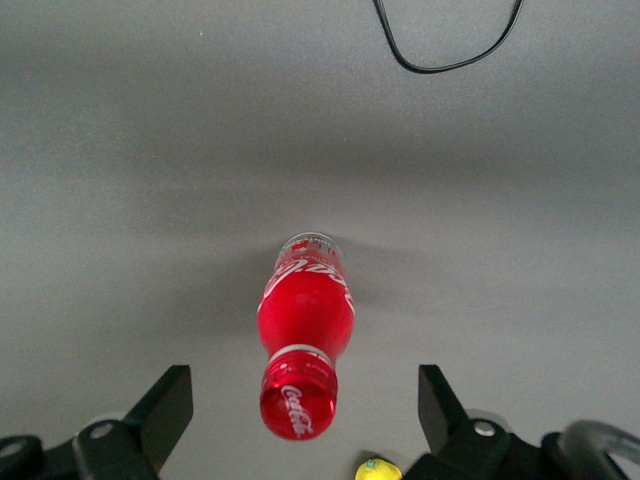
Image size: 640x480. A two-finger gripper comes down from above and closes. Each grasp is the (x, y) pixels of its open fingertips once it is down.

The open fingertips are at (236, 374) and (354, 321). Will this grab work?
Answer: Yes

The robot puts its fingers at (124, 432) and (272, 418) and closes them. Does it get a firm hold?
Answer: No

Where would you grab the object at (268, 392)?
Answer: [[240, 358], [361, 365]]

